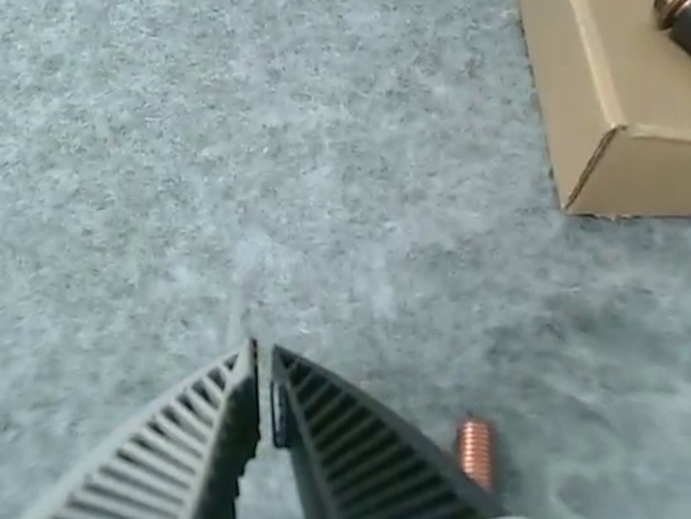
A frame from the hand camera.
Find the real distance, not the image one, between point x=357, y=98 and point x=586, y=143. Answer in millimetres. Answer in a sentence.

The straight-line distance between point x=357, y=98 and point x=586, y=143 is 74 millimetres.

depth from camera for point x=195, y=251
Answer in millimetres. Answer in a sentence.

The z-distance from the camera to point x=195, y=251 is 181 millimetres.

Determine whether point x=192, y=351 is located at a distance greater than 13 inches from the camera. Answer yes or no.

No.

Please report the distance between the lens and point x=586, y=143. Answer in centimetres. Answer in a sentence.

Point x=586, y=143 appears at a camera distance of 17.5 centimetres.

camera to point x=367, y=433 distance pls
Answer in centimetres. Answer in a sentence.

The camera is separated from point x=367, y=433 by 10.1 centimetres.

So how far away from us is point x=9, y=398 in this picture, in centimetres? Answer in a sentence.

Along the camera's viewing axis, point x=9, y=398 is 15.9 centimetres out.

